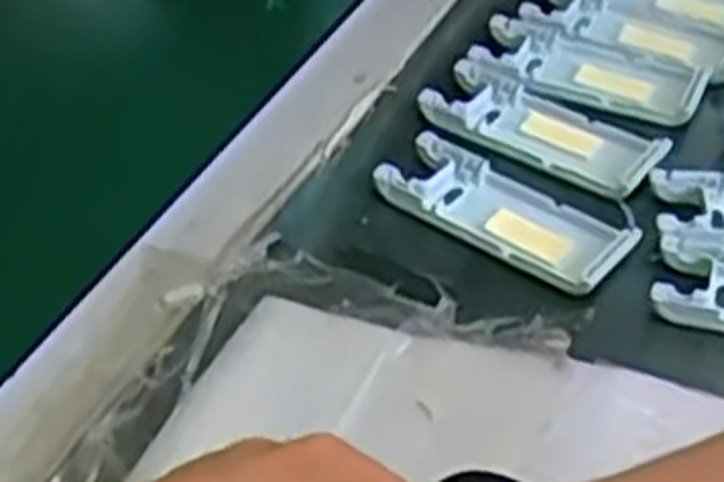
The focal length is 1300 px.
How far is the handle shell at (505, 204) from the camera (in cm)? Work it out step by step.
Endpoints: (381, 164), (612, 270)
Real size ≈ 10.2 cm
Size in pixels = sqrt((612 - 381)^2 + (270 - 164)^2) = 254 px
Depth = focal length * real size / size in pixels = 1300 * 10.2 / 254 = 52.2 cm
